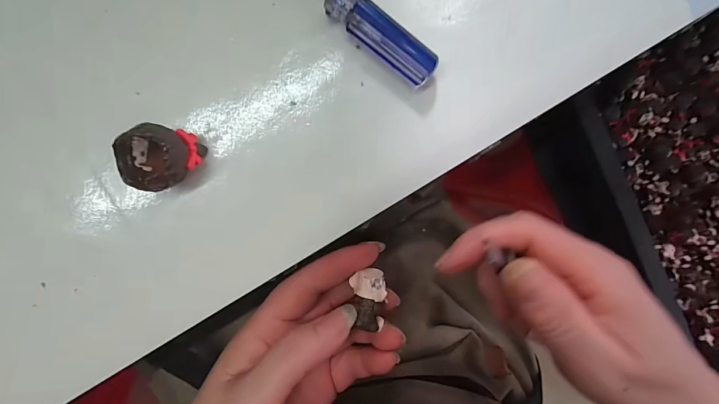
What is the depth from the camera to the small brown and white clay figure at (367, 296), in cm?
18.4
